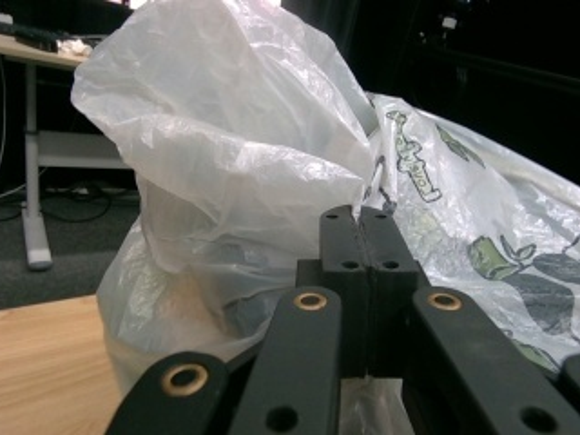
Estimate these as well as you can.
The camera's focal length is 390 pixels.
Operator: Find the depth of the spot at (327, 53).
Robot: 17.1cm
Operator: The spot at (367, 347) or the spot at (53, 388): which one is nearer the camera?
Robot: the spot at (367, 347)
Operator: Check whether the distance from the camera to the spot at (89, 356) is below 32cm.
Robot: no
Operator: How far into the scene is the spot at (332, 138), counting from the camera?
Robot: 14.9cm
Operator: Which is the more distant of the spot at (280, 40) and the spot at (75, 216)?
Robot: the spot at (75, 216)
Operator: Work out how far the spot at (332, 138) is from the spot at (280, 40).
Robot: 5.0cm
